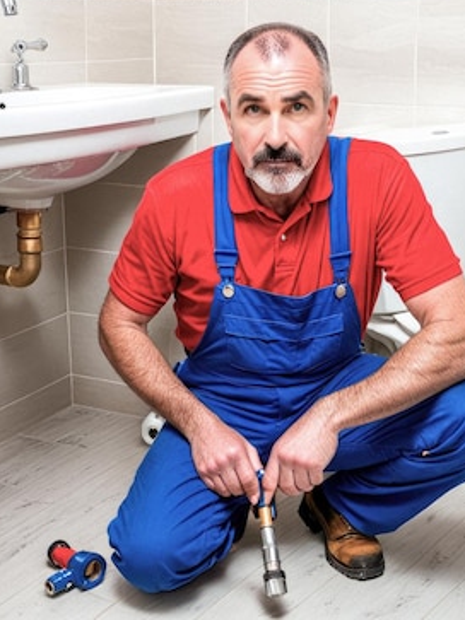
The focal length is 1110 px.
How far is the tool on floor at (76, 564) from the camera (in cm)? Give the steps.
Opposite edges: (47, 563), (107, 563)
Real size ≈ 10.3 cm
Size in pixels = 107 − 47 = 60 px
Distance from the camera = focal length × real size ÷ size in pixels = 1110 × 10.3 ÷ 60 = 190.6 cm
